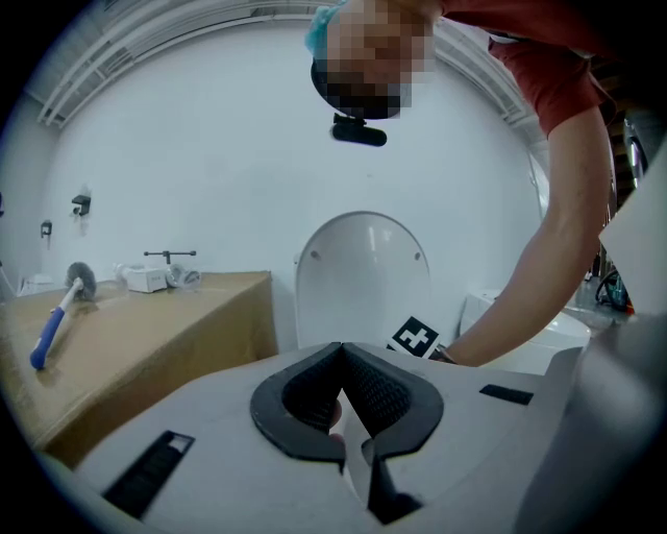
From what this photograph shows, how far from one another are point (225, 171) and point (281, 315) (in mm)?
576

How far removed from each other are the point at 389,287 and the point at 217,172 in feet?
2.300

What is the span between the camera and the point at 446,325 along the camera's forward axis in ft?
2.449

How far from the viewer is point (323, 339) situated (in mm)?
350

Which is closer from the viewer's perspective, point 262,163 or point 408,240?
point 408,240

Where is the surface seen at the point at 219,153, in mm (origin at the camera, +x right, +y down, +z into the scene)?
(-446, -426, 437)

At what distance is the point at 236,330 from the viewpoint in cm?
23.6

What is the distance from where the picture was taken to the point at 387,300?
388 mm

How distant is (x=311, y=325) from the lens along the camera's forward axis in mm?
342

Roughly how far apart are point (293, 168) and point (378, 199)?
0.350 meters

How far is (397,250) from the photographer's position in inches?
15.21

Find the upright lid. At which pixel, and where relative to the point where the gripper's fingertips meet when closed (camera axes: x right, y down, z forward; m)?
(362, 271), offset (0.051, -0.040, 0.260)

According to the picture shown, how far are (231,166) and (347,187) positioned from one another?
0.443m

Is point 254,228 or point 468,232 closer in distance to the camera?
point 254,228

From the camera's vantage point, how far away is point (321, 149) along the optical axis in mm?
523

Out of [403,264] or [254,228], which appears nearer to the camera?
[403,264]

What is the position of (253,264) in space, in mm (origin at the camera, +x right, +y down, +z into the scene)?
(-295, -7, 519)

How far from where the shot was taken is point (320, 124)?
50.8cm
